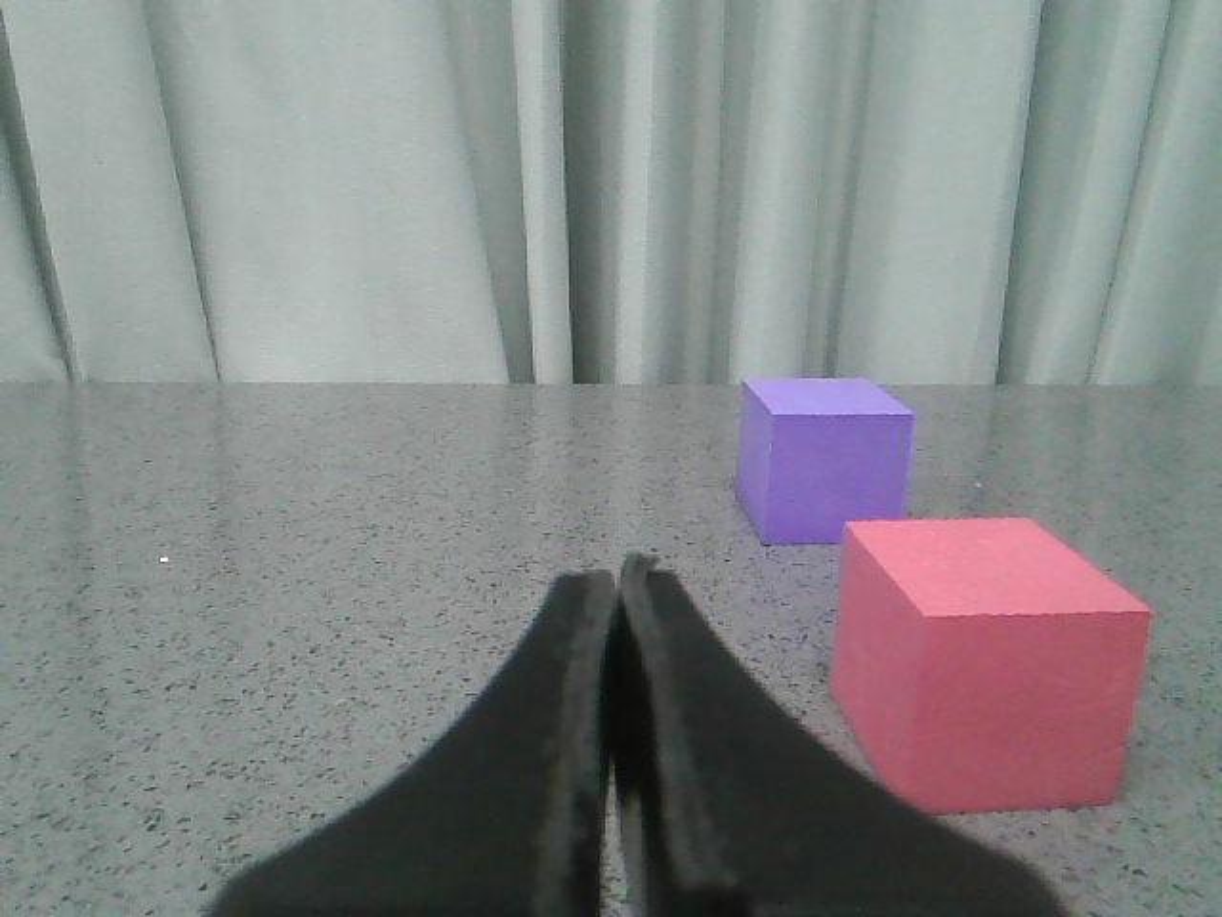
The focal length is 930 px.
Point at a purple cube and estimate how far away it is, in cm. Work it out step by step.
Location: (823, 455)
Endpoints: (737, 461), (909, 461)
Span in the image = 909 − 737 = 172 px
Actual span ≈ 8.0 cm
Depth = focal length × actual span / span in the image = 930 × 8.0 / 172 = 43.3 cm
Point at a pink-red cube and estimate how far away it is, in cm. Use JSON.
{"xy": [982, 658], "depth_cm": 23.6}
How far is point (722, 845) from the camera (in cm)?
6.2
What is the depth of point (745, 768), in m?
0.07
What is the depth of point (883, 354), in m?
0.69
